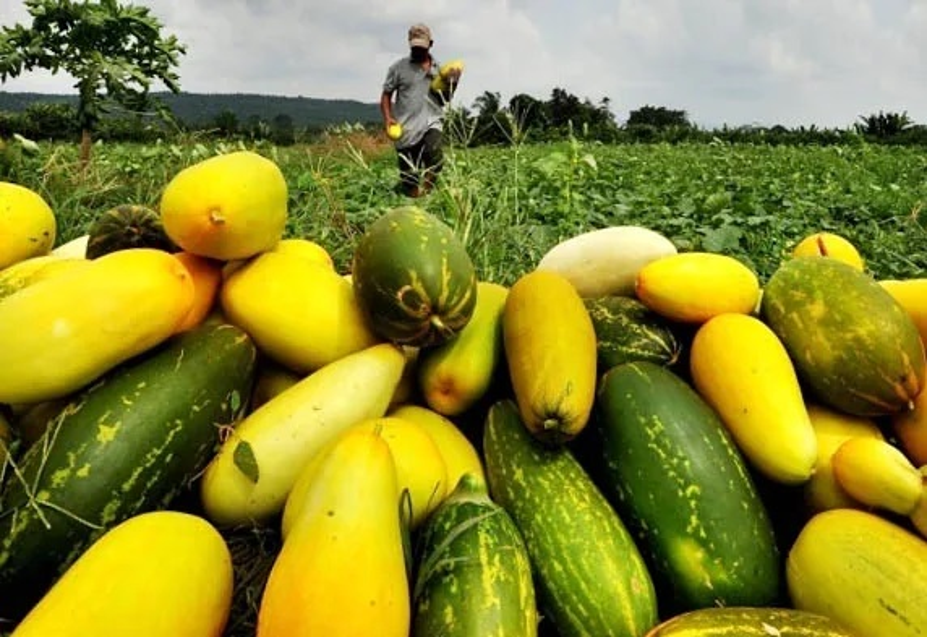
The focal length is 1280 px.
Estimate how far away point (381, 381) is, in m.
1.512
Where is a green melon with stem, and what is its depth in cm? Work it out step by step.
Location: (414, 277)
Endpoints: (388, 211), (438, 342)
Apparent size = sqrt((438 - 388)^2 + (342 - 211)^2) = 140 px
Real size: about 16.9 cm
Depth = focal length * real size / apparent size = 1280 * 16.9 / 140 = 154.5 cm
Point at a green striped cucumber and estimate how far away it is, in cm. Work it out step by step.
Location: (683, 491)
Endpoints: (615, 368), (744, 605)
Apparent size = sqrt((744 - 615)^2 + (605 - 368)^2) = 270 px
Real size: about 30.1 cm
Depth = focal length * real size / apparent size = 1280 * 30.1 / 270 = 142.7 cm
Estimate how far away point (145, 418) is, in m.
1.428
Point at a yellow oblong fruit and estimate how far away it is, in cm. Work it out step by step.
Location: (295, 435)
Endpoints: (205, 511), (399, 347)
Apparent size = sqrt((399 - 205)^2 + (511 - 347)^2) = 254 px
Real size: about 28.7 cm
Depth = focal length * real size / apparent size = 1280 * 28.7 / 254 = 144.6 cm
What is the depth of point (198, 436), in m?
1.453
